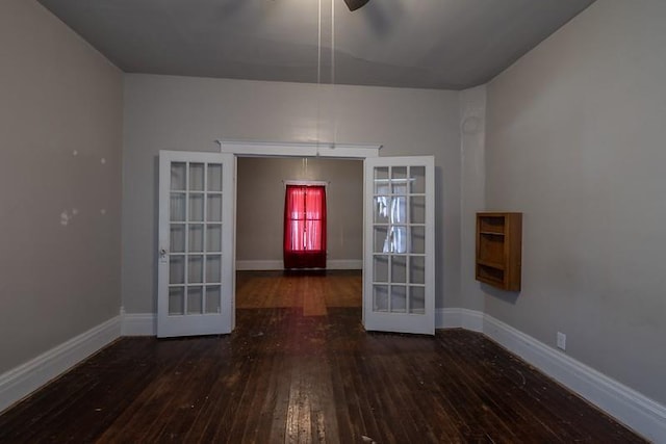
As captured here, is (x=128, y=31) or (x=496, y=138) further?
(x=496, y=138)

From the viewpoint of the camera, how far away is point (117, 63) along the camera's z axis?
3.09 m

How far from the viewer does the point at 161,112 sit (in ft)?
10.9

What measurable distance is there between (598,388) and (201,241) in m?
3.58

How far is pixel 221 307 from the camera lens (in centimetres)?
332

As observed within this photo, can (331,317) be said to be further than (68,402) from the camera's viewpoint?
Yes

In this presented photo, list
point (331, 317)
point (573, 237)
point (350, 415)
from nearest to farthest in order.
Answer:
point (350, 415) → point (573, 237) → point (331, 317)

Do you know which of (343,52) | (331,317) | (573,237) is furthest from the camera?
(331,317)

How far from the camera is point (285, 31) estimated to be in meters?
2.54

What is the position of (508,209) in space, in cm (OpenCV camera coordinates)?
(174, -12, 308)

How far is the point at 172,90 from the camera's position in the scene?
3.32m

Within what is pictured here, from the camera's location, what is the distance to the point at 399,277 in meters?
3.57

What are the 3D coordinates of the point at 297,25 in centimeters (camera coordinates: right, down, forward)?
(-29, -156, 246)

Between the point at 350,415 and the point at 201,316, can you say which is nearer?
the point at 350,415

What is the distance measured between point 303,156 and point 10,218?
2430 millimetres

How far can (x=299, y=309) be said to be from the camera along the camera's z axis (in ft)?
14.2

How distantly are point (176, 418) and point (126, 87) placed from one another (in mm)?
3211

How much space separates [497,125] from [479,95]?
49 centimetres

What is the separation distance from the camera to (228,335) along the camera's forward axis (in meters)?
3.32

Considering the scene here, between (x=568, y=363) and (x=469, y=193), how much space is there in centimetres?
185

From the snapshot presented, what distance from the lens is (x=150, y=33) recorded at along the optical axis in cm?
257

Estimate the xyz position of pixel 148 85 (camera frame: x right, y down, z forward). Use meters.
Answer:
(-1.97, -1.45, 3.30)

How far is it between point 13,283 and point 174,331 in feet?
4.71
